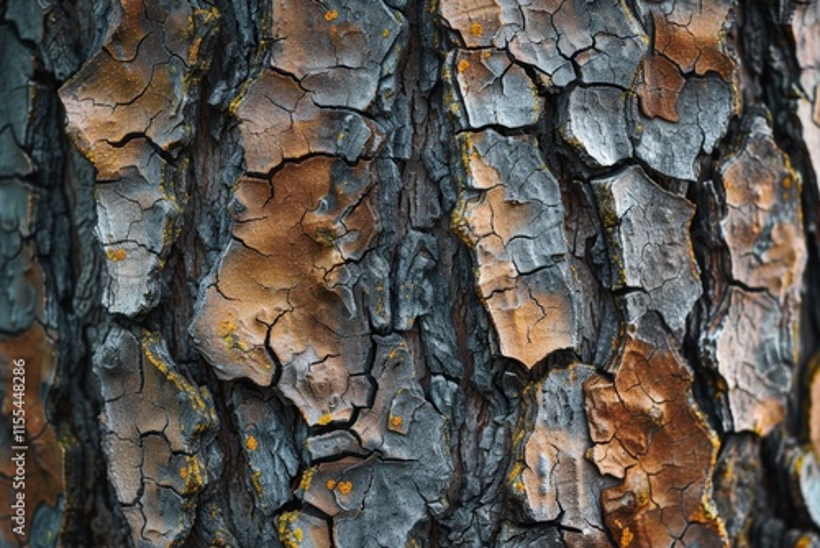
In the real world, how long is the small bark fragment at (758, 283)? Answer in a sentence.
The span of the small bark fragment at (758, 283) along its longest direction is 0.120 m.
